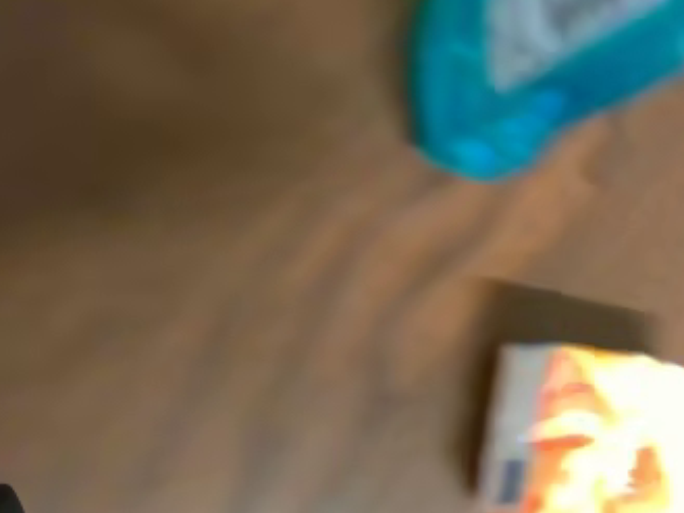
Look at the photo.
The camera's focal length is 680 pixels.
Input: Which of these is closer to the viewer: the spot at (x=344, y=15) or the blue packet at (x=674, y=5)?
Output: the blue packet at (x=674, y=5)
Input: depth from camera for the spot at (x=65, y=289)
No need to be exact.
Output: about 165 millimetres
Input: Say the depth of the spot at (x=537, y=223). No need to be exact.
Output: about 220 millimetres
Input: How far does the spot at (x=242, y=312) lie from the point of view of this shot? No need to be exact.
Output: about 181 millimetres
Input: closer one? the spot at (x=614, y=75) / the spot at (x=194, y=445)
Output: the spot at (x=614, y=75)
Input: Compute the norm of the vector from the spot at (x=242, y=312) to the spot at (x=65, y=289). No need to be exact.
Output: about 44 millimetres
Input: What depth does the camera see the spot at (x=556, y=102) at? No need to be exact.
Output: about 162 millimetres
Input: Please give distance of the blue packet at (x=674, y=5) from the spot at (x=344, y=15). No need to be exact.
Output: about 103 millimetres
